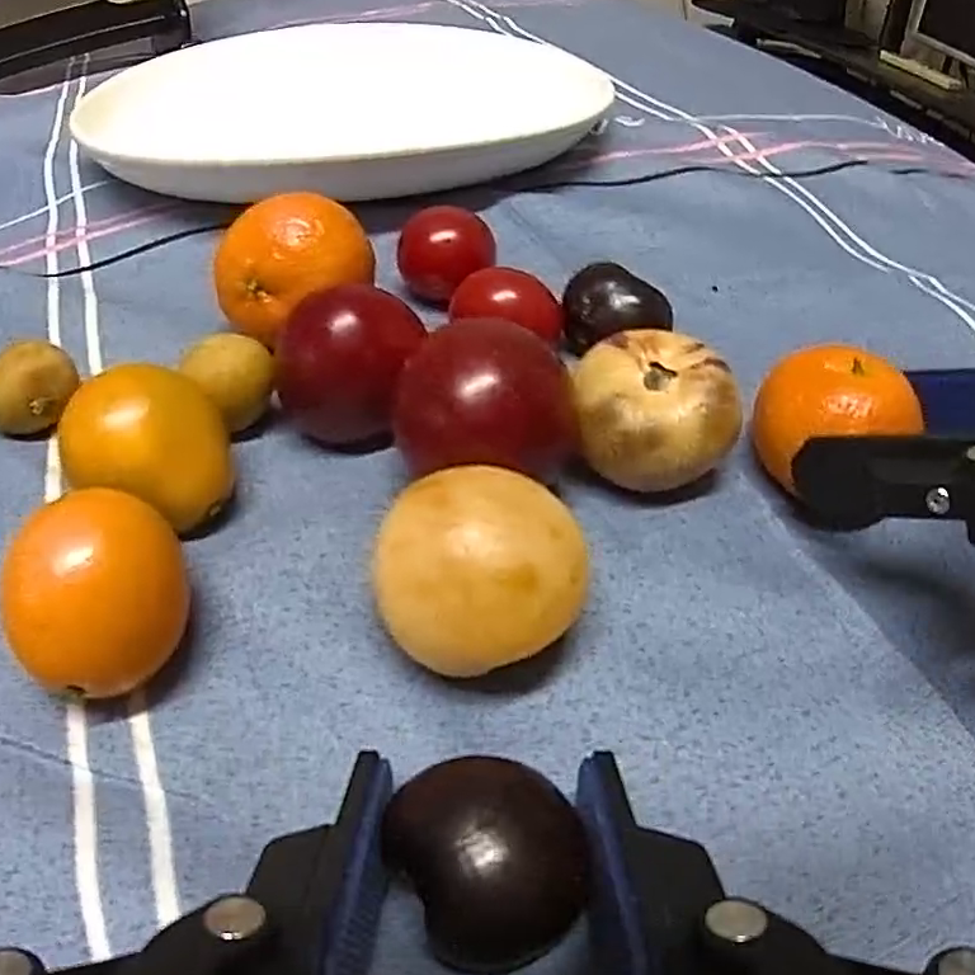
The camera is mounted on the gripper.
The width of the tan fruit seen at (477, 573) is 38 mm.
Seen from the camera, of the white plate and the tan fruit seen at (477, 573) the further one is the white plate.
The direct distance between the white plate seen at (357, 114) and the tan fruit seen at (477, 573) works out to 317 mm.
